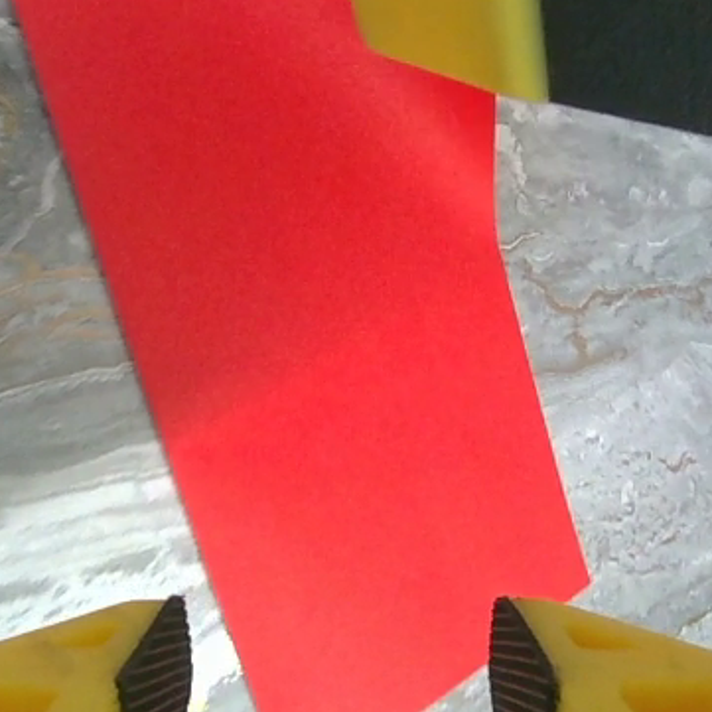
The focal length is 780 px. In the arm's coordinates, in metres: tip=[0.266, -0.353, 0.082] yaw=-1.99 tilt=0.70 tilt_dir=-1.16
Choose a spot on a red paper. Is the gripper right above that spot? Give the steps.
Red paper: at (286, 192)
Spot straight below the gripper: (170, 543)
Gap right in the picture ≈ 0.024 m
Gap up in the picture ≈ 0.072 m
Picture right, in the arm's axes = (cos(yaw), sin(yaw)) = (cos(-1.99), sin(-1.99)) = (-0.407, -0.913)
Picture up, in the arm's axes = (-sin(yaw), cos(yaw)) = (0.913, -0.407)
Move = gap right × picture right + gap up × picture up = 0.024 × (-0.407, -0.913) + 0.072 × (0.913, -0.407) = (0.056, -0.051) m
Goal = tip + move = (0.266, -0.353) + (0.056, -0.051) = (0.322, -0.404) m
Distance to move = √(0.056² + (-0.051)²) = 0.076 m
Lined up (within 0.02 m)? 0.076 ≥ 0.02, so no
